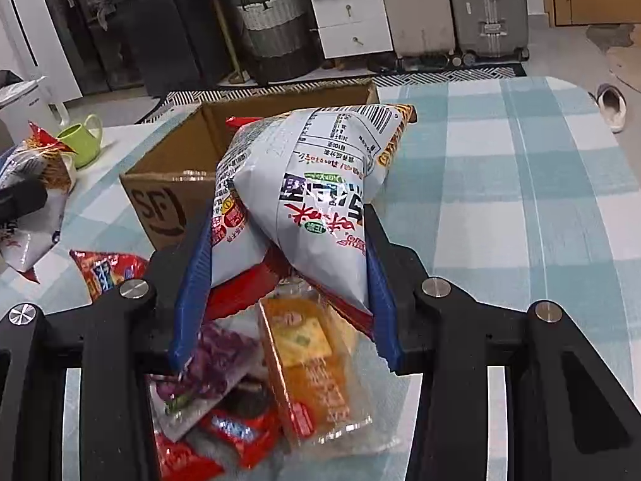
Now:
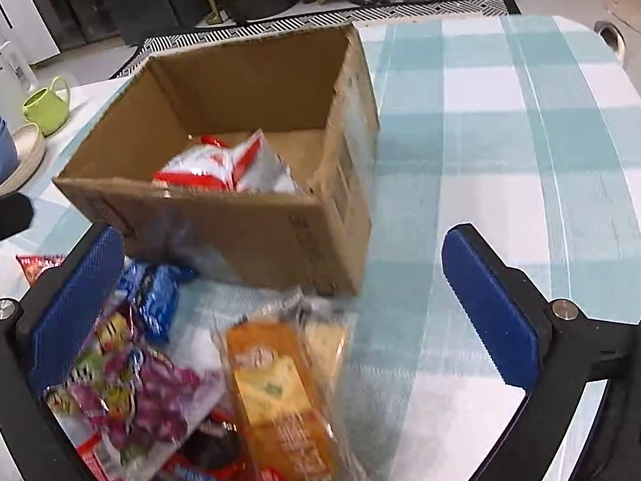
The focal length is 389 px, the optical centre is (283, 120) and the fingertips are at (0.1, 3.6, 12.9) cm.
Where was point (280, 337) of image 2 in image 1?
[306, 305]
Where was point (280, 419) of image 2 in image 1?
[308, 363]
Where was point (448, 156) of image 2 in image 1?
[447, 188]
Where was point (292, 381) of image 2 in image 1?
[317, 334]
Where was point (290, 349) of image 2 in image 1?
[315, 312]
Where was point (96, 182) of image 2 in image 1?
[165, 177]
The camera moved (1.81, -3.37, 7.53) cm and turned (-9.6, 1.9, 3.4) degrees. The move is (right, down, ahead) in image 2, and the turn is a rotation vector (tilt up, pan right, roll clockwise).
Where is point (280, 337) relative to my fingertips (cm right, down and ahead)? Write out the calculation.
Match in image 1: (306, 305)
Lens distortion: significant, but it mostly cancels in the depth
Corrected for the turn = (306, 305) rotated by (9.6, -1.9, -3.4) degrees = (300, 229)
Shift in y = 229 - 337 = -108 px
Pixels from centre = 229 - 120 = 109 px
Depth = (focal length * move down - pixels from centre * move ahead) / shift = (389 * (-3.37) - 109 * 7.53) / (-108) = (-1310.93 - 820.77) / (-108) = -2131.7 / (-108) = 19.7 cm
Right of the camera: about -0.2 cm
Down from the camera: about 12.4 cm
Offset = (right, down, depth) - fingertips = (-0.2, 12.4, 19.7) - (0.1, 3.6, 12.9) = (-0.3, 8.8, 6.8) cm
Between the fingers? no
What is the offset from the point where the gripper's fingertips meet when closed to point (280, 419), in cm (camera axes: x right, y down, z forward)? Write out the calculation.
Match in image 1: (308, 363)
Lens distortion: too large to triangulate
Depth: about 14.6 cm
Right of the camera: about -0.2 cm
Down from the camera: about 14.4 cm
Offset = (right, down, depth) - fingertips = (-0.2, 14.4, 14.6) - (0.1, 3.6, 12.9) = (-0.3, 10.8, 1.7) cm
Between the fingers? no
